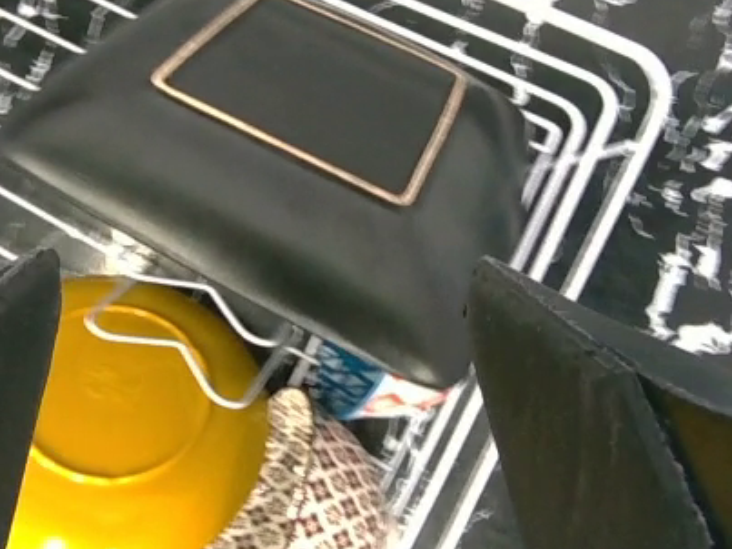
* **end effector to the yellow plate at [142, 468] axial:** 1.5 cm.
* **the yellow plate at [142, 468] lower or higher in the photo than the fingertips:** Lower.
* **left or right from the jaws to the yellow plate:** Left.
